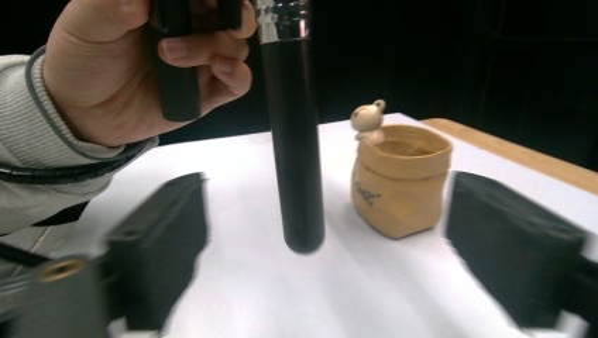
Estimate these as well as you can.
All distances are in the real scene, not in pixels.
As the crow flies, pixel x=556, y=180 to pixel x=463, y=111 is one hundred eleven centimetres.
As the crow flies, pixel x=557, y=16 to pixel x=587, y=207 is one hundred seventeen centimetres.
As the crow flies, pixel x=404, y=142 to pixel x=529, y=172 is nineteen centimetres.
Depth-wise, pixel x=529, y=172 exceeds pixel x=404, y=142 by seven centimetres.
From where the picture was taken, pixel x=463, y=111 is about one hundred thirty-two centimetres away.
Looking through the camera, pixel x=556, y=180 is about thirty-three centimetres away.
